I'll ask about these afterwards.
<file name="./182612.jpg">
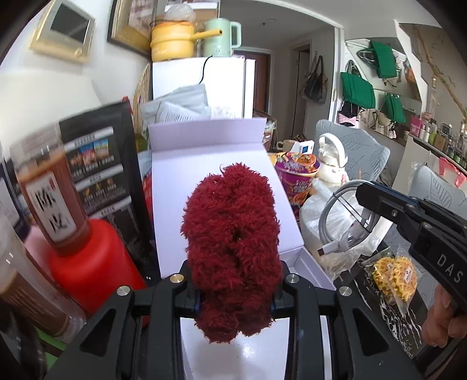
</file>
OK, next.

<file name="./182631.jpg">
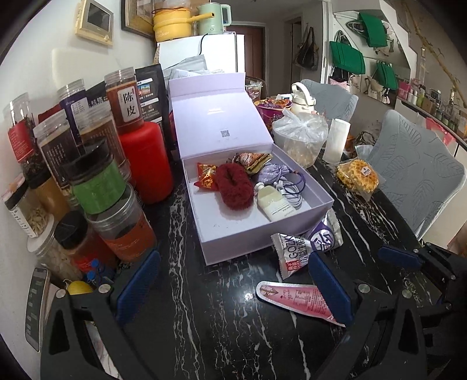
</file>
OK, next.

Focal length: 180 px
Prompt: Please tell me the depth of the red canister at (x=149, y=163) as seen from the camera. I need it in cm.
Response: 29.5 centimetres.

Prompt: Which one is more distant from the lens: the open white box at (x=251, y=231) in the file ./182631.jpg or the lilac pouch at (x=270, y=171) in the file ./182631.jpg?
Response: Farther: the lilac pouch

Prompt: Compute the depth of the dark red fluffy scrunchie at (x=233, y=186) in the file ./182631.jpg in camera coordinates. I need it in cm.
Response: 31.1 centimetres.

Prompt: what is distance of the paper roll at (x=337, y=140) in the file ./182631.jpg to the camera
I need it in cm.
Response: 40.4 centimetres.

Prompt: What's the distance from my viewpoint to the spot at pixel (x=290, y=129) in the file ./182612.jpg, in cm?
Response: It's roughly 288.8 centimetres from the lens.

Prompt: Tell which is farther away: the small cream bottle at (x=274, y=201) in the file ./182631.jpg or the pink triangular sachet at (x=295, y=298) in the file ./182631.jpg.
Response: It's the small cream bottle.

